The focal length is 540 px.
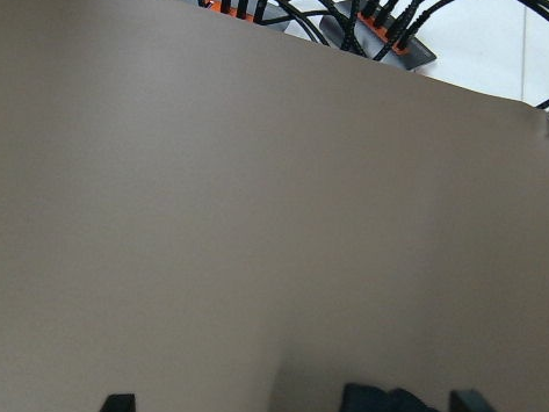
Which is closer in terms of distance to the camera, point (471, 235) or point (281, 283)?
point (281, 283)

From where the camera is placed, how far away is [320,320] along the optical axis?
0.310 meters

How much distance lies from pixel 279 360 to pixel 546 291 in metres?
0.178

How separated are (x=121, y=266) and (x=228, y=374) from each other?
0.086m

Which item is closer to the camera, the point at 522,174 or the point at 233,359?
the point at 233,359

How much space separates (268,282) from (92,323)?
0.101 m

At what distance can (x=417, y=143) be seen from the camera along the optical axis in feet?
1.264

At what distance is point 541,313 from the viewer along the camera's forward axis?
0.338m

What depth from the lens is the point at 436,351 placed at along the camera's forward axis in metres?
0.313

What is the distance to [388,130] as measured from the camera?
1.268 ft

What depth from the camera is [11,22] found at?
0.370 meters

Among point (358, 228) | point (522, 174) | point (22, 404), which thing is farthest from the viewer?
point (522, 174)

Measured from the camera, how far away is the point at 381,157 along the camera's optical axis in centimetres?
37.5

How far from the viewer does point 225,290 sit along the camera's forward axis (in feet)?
1.012

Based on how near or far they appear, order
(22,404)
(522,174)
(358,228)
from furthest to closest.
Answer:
(522,174), (358,228), (22,404)

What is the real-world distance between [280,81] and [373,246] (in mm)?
137

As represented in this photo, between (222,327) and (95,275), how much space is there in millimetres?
77

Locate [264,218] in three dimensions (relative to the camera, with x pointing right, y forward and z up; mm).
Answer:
(-7, 336, -8)

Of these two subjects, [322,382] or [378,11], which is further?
[378,11]

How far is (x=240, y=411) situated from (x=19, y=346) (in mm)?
119

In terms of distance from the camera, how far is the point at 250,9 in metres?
0.473

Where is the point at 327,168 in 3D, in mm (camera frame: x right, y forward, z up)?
(35, 362, 25)

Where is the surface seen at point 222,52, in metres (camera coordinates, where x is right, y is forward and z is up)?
(-0.038, 0.392, 0.111)
